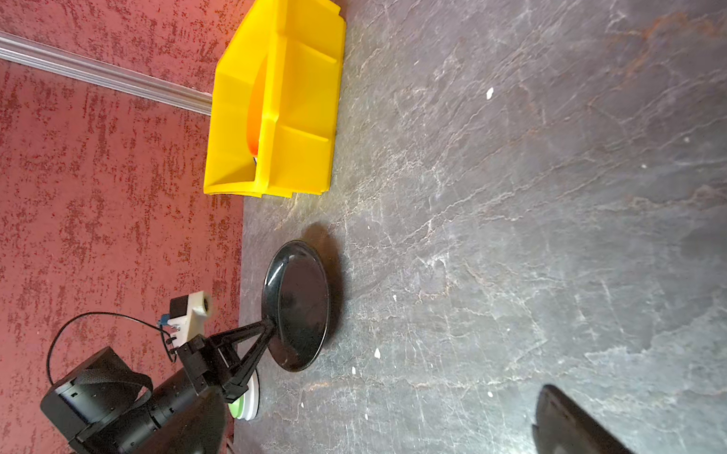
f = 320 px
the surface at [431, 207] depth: 10.7 in
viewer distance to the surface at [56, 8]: 21.5 in
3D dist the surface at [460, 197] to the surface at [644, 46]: 5.2 in
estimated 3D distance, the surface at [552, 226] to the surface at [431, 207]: 4.0 in
